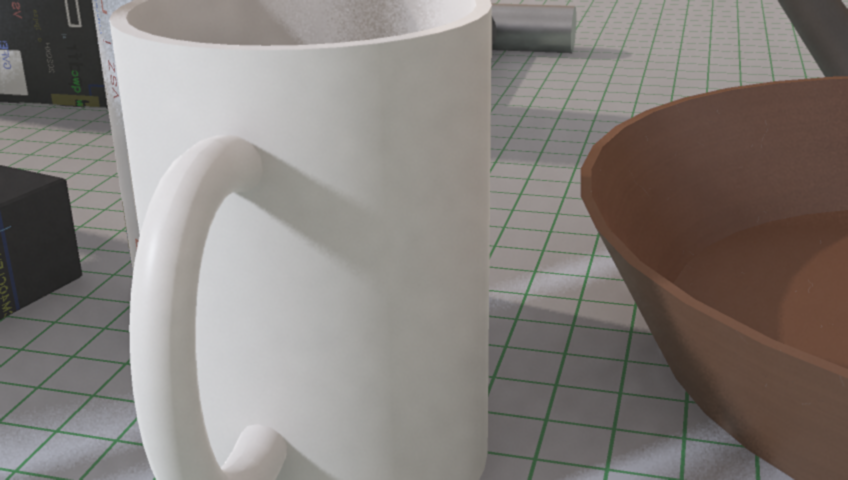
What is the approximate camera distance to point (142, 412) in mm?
158

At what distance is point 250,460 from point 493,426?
0.078 metres

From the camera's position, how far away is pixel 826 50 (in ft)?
1.329

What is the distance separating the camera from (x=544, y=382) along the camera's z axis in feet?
0.884

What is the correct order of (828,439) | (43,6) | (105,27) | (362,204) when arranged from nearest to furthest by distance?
(362,204) → (828,439) → (105,27) → (43,6)

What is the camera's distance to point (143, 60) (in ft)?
0.589

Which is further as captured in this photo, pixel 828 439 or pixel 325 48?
pixel 828 439

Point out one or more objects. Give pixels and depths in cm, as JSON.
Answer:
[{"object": "mug", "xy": [309, 236], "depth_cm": 18.2}]

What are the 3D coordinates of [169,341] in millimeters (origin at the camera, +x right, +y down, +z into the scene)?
(-38, 15, 153)

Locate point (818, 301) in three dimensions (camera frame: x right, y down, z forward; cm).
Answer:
(11.5, 1.8, 30.0)

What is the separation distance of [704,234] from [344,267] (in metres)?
0.185

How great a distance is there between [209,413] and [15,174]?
15.5 centimetres

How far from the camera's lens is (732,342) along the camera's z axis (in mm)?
207

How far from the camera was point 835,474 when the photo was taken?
214mm

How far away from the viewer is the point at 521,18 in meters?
0.587

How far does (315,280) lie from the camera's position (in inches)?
7.32

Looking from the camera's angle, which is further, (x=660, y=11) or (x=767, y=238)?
(x=660, y=11)
